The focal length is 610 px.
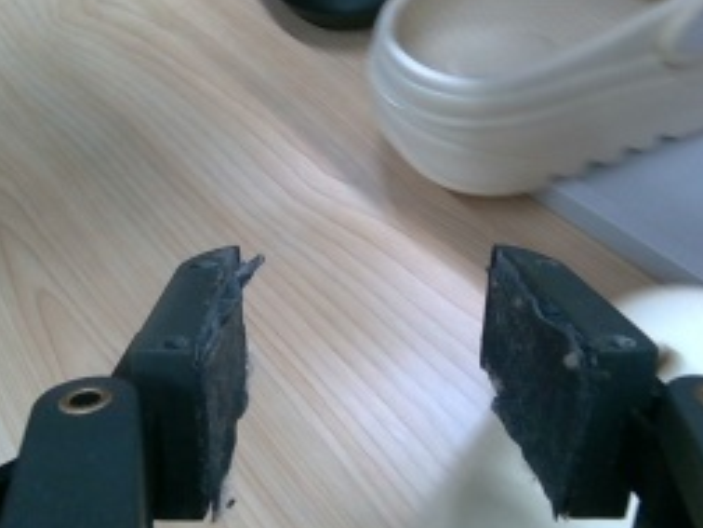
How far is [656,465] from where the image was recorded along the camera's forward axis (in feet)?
0.229

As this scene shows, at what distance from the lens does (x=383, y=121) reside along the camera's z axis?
0.764 feet

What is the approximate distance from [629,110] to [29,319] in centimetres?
24.5

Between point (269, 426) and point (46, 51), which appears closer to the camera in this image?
point (269, 426)

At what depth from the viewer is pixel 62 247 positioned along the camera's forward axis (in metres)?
0.261

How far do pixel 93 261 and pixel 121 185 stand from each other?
0.136 feet

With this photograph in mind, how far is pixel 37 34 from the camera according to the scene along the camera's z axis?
350 millimetres

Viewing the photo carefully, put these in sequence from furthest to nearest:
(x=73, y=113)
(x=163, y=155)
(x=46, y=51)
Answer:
(x=46, y=51) → (x=73, y=113) → (x=163, y=155)

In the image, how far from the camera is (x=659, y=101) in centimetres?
22.1

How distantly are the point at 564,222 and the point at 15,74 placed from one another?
0.992 ft

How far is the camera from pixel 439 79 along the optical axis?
8.06 inches

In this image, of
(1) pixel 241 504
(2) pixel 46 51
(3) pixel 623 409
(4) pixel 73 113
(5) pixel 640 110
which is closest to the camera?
(3) pixel 623 409

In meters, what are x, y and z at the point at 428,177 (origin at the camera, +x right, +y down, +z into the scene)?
(0.030, -0.034, 0.241)

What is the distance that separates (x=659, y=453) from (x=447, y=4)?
0.202 meters

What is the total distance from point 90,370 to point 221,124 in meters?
0.131

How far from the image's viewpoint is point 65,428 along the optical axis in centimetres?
6.1

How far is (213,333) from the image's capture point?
0.076 meters

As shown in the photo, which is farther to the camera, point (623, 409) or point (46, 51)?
point (46, 51)

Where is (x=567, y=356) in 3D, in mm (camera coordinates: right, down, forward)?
(27, 11, 77)

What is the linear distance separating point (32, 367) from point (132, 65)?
175mm

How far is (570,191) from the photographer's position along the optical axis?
23.9 centimetres

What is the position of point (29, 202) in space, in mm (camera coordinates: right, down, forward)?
(-153, -29, 278)

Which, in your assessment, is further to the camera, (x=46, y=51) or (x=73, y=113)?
(x=46, y=51)
